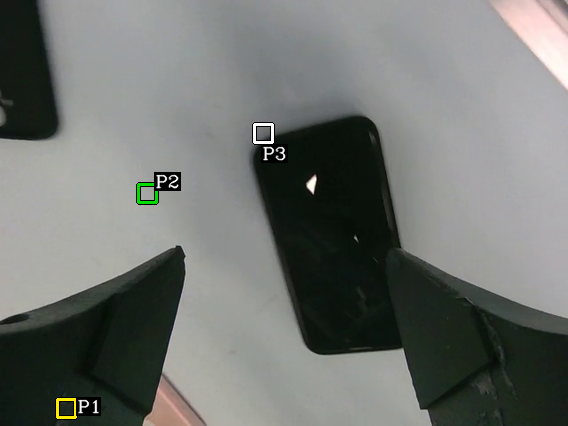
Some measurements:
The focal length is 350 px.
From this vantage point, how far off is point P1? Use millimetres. 74
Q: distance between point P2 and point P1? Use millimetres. 189
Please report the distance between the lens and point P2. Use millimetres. 247
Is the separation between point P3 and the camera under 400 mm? Yep
